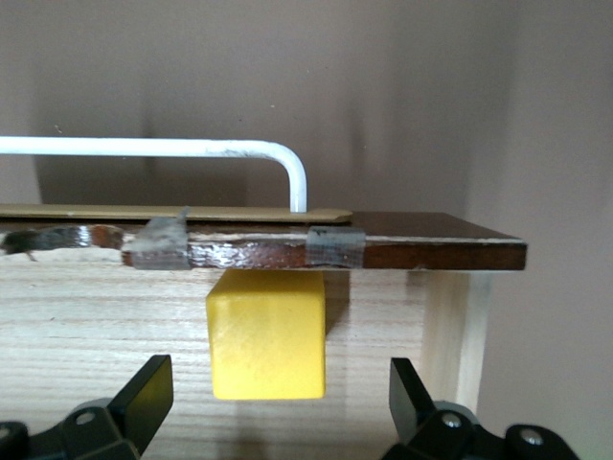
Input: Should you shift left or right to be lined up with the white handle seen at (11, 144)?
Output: left
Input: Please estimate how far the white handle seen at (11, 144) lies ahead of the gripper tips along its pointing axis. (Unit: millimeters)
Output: 8
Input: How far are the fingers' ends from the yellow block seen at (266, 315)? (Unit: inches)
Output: 1
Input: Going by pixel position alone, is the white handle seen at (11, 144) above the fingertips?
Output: yes
